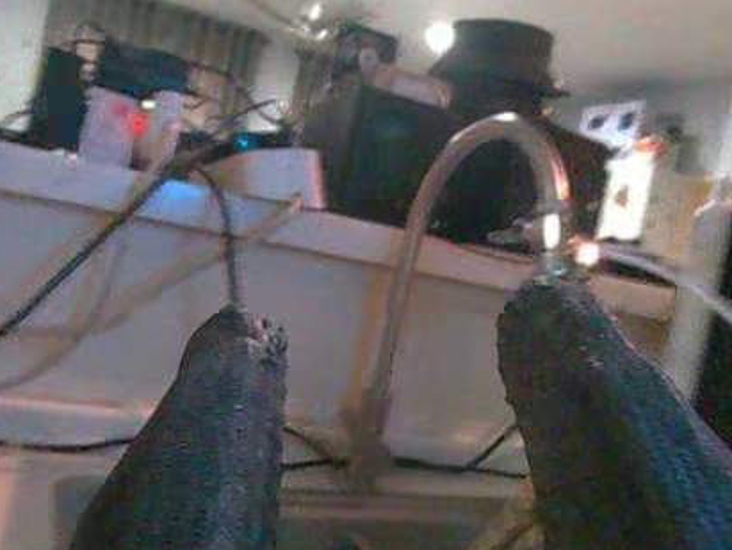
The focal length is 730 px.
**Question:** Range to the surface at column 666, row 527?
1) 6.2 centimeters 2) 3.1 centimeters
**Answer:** 1)

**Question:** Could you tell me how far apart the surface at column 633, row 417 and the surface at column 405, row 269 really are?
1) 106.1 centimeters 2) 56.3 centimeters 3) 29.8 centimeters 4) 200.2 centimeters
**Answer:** 2)

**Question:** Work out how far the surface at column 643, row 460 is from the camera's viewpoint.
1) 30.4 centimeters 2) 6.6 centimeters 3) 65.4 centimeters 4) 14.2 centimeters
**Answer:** 2)

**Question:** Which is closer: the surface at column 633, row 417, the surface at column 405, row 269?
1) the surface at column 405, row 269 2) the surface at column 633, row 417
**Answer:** 2)

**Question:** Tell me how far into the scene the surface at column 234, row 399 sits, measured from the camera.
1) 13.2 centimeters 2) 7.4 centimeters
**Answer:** 2)

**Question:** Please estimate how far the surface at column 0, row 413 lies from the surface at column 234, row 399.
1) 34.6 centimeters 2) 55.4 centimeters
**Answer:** 2)

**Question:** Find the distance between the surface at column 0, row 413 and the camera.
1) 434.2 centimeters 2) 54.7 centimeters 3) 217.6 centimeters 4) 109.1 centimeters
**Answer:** 2)

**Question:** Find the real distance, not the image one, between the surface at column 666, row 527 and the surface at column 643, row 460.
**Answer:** 0.6 centimeters

